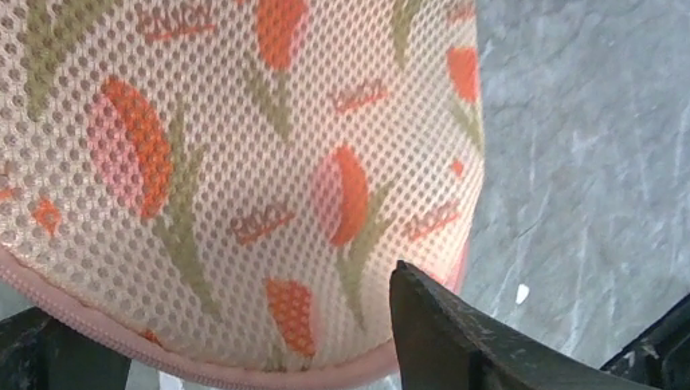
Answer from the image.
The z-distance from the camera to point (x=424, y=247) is 18.1 cm.
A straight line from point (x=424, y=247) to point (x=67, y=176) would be 11.0 cm long.
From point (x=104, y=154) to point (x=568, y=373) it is 8.9 cm.
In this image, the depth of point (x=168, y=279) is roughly 11.9 cm.
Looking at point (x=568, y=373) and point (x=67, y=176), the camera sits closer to point (x=568, y=373).
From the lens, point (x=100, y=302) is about 10.8 cm away.
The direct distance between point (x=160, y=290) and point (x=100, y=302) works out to 1.3 cm.
